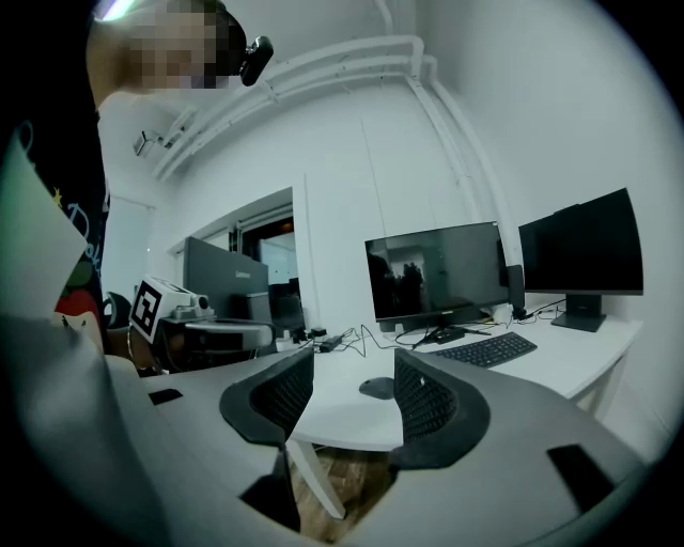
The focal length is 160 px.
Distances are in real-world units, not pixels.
Measured point to point, the spot at pixel (347, 359) and the spot at pixel (238, 163) are 192 centimeters apart.
From where the picture was taken, the spot at pixel (347, 359) is about 58 centimeters away.
The distance from the camera to the spot at pixel (215, 310) is 35 centimeters.
The z-distance from the camera to the spot at pixel (243, 139) is 130 centimeters.
Of the two, the spot at pixel (220, 331) and the spot at pixel (238, 163), the farther is the spot at pixel (238, 163).
Between the spot at pixel (355, 332) and the spot at pixel (244, 357), the greater distance from the camera belongs to the spot at pixel (355, 332).
